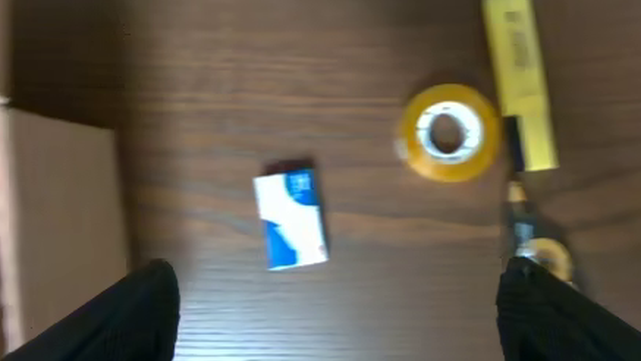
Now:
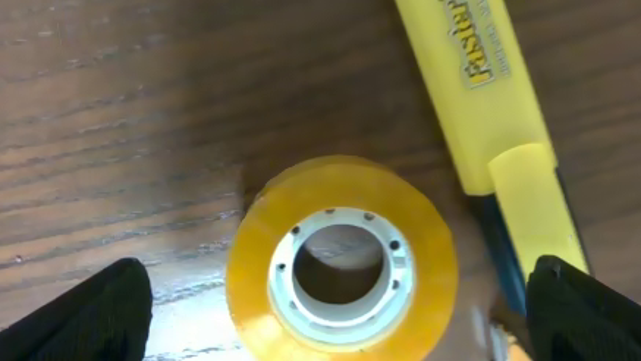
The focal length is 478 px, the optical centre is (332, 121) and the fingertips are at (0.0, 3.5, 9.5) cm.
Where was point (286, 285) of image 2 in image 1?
[423, 136]
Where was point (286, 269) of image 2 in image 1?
[423, 130]
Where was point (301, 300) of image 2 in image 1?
[430, 144]
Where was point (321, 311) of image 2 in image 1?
[438, 149]
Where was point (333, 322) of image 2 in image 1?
[443, 153]
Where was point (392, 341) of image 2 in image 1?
[466, 163]
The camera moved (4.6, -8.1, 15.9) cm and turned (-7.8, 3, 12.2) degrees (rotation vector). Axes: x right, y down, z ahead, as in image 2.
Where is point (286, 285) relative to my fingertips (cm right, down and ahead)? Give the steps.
In image 1: (423, 136)
Lens distortion: small
Without the rotation = (423, 136) rotated by (7.8, -3, -12.2) degrees = (392, 54)
Shift in y = 54 - 285 = -231 px
Pixels from centre = 54 - 121 = -67 px
Depth = (focal length × move down - pixels from centre × move ahead) / shift = (478 × (-8.1) - (-67) × 15.9) / (-231) = (-3871.8 - (-1065.3)) / (-231) = -2806.5 / (-231) = 12.1 cm
Right of the camera = (x - centre x) × depth / focal length = (286 - 332) × 12.1 / 478 = -1.2 cm
Down from the camera = (y - centre y) × depth / focal length = (285 - 121) × 12.1 / 478 = 4.2 cm
From the fingertips = (right, down, depth) - fingertips = (-1.2, 4.2, 12.1) - (0.0, 3.5, 9.5) = (-1.2, 0.7, 2.6) cm
Would the fingertips close on that exact spot? no
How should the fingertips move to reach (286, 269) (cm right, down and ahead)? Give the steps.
In image 1: (423, 130)
Lens distortion: small
Without the rotation = (423, 130) rotated by (7.8, -3, -12.2) degrees = (391, 48)
Shift in y = 48 - 269 = -221 px
Pixels from centre = 48 - 121 = -73 px
Depth = (focal length × move down - pixels from centre × move ahead) / shift = (478 × (-8.1) - (-73) × 15.9) / (-221) = (-3871.8 - (-1160.7)) / (-221) = -2711.1 / (-221) = 12.3 cm
Right of the camera = (x - centre x) × depth / focal length = (286 - 332) × 12.3 / 478 = -1.2 cm
Down from the camera = (y - centre y) × depth / focal length = (269 - 121) × 12.3 / 478 = 3.8 cm
From the fingertips = (right, down, depth) - fingertips = (-1.2, 3.8, 12.3) - (0.0, 3.5, 9.5) = (-1.2, 0.3, 2.8) cm
Would the fingertips close on that exact spot? no
